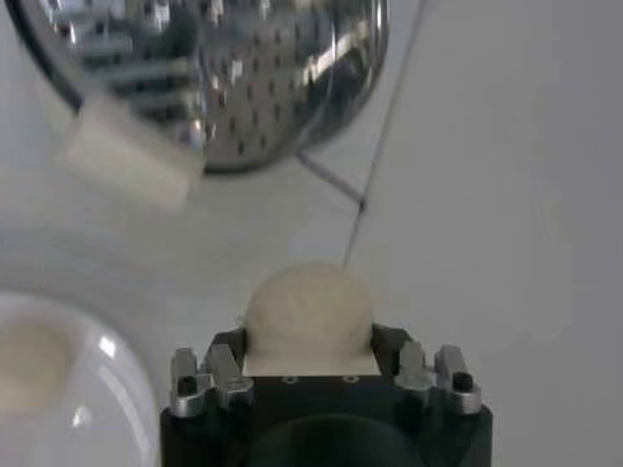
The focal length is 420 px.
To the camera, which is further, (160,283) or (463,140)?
(463,140)

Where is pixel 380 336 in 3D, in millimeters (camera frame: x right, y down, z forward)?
(36, 54, 221)

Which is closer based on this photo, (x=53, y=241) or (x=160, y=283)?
(x=53, y=241)

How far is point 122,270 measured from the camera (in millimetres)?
434

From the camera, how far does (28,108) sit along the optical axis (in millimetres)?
392

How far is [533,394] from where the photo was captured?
27.19 inches

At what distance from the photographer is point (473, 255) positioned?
0.63 meters

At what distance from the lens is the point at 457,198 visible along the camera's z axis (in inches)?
24.73

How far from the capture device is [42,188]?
396 mm

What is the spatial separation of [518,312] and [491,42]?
43.0cm

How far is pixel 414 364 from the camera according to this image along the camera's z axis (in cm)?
17.9

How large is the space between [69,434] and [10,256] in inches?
7.23

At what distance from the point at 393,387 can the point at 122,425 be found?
0.38 m

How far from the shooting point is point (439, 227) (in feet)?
2.01

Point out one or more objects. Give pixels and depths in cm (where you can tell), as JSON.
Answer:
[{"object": "steamer", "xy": [213, 65]}, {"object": "baozi", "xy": [310, 315], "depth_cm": 21.8}]

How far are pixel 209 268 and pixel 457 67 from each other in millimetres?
487

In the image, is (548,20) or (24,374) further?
(548,20)

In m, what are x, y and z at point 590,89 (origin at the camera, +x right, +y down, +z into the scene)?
(0.519, -0.268, 0.802)
